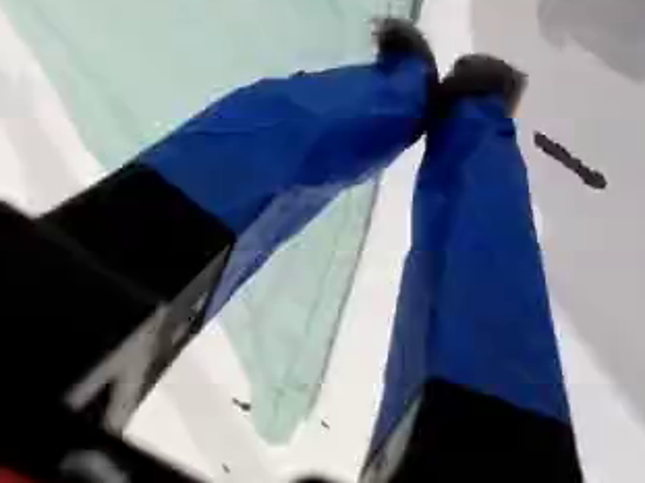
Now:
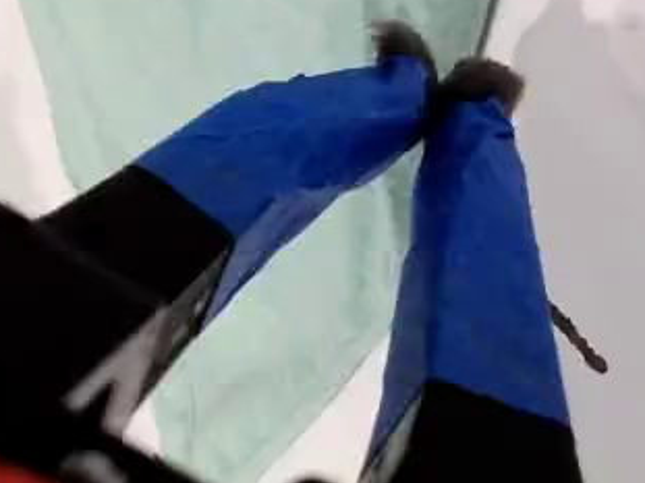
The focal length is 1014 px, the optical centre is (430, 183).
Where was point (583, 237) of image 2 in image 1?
[547, 47]
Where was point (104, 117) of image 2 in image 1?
[102, 86]
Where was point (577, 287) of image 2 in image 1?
[554, 104]
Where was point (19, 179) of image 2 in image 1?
[55, 175]
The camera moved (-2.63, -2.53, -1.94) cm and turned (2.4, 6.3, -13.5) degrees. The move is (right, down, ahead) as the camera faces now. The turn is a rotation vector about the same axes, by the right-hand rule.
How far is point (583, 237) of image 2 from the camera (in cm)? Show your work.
Match in image 1: (547, 47)
Lens distortion: small
Corrected for the turn = (547, 47) rotated by (-2.4, -6.3, 13.5) degrees = (459, 108)
Shift in y = 108 - 237 = -129 px
Pixels from centre = 108 - 183 = -75 px
Depth = (focal length × move down - pixels from centre × move ahead) / shift = (1014 × (-2.53) - (-75) × (-1.94)) / (-129) = (-2565.42 - 145.5) / (-129) = -2710.92 / (-129) = 21.0 cm
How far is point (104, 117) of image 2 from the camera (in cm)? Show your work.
Match in image 1: (102, 86)
Lens distortion: small
Corrected for the turn = (102, 86) rotated by (-2.4, -6.3, 13.5) degrees = (5, 35)
Shift in x = 5 - 104 = -99 px
Pixels from centre = 5 - 430 = -425 px
Depth = (focal length × move right - pixels from centre × move ahead) / shift = (1014 × (-2.63) - (-425) × (-1.94)) / (-99) = (-2666.82 - 824.5) / (-99) = -3491.32 / (-99) = 35.3 cm
